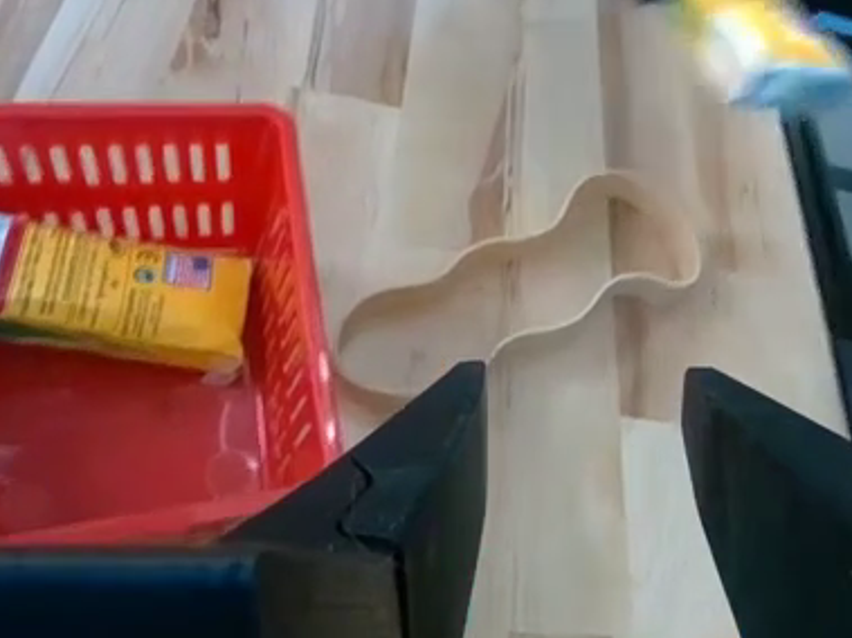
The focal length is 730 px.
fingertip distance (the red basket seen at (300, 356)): 0.10 metres.
